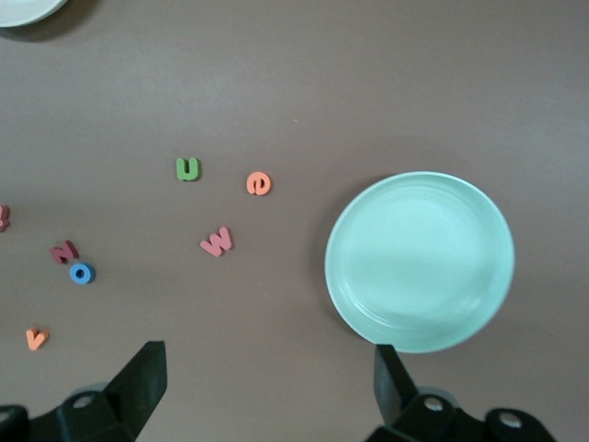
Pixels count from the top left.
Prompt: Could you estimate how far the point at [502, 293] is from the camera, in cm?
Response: 37.9 cm

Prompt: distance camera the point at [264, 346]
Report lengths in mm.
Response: 427 mm

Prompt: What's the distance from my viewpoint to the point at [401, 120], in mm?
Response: 381 mm

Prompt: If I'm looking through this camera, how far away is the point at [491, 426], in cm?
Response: 9.4 cm

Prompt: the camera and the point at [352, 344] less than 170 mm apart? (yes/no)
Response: no

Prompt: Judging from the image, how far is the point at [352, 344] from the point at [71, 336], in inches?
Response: 13.6 in

